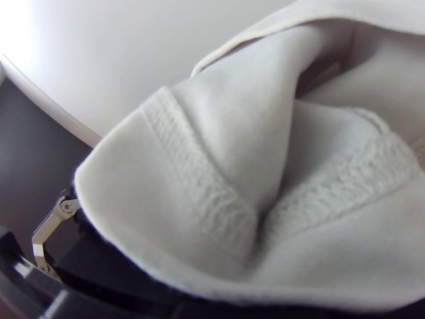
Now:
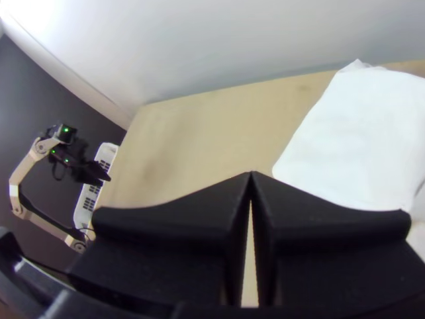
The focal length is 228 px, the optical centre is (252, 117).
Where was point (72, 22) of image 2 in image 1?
[77, 77]
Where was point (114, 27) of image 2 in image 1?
[125, 87]
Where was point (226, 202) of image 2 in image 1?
on the gripper
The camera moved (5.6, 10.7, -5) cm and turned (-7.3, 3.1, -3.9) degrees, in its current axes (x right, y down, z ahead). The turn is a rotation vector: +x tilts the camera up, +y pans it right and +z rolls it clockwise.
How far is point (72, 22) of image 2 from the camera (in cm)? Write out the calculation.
Match in image 1: (77, 77)
Lens distortion: too large to triangulate
Depth ≈ 62.3 cm
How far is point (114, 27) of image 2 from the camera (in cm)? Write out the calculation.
Match in image 1: (125, 87)
Lens distortion: too large to triangulate
Depth ≈ 60.0 cm
